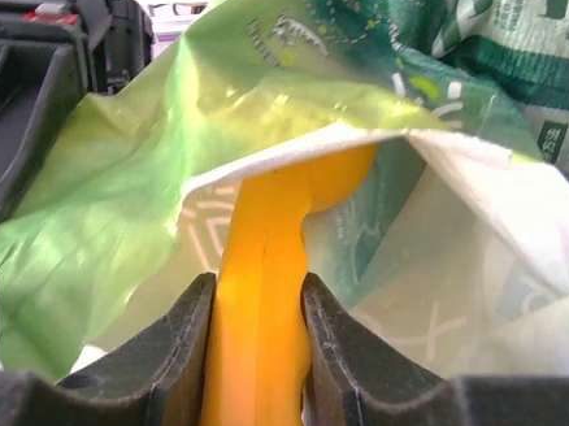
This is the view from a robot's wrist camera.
Operator: Give the depth of the surface at (50,205) relative to the camera. Use a full sentence.
Robot: The distance between the lens and the surface at (50,205) is 159mm.
Operator: As seen in the photo, which lies farther from the camera: the surface at (42,353) or the surface at (463,96)? Use a full sentence.
Robot: Out of the surface at (42,353) and the surface at (463,96), the one further from the camera is the surface at (463,96).
Operator: How much greater is the camera distance to the surface at (290,188) than to the surface at (320,307)? Use a full sentence.
Robot: Seen from the camera, the surface at (290,188) lies further off than the surface at (320,307) by about 35mm.
Operator: What's the z-distance of the surface at (221,287) from the camera? Tell me briefly.
Robot: The surface at (221,287) appears at a camera distance of 118mm.
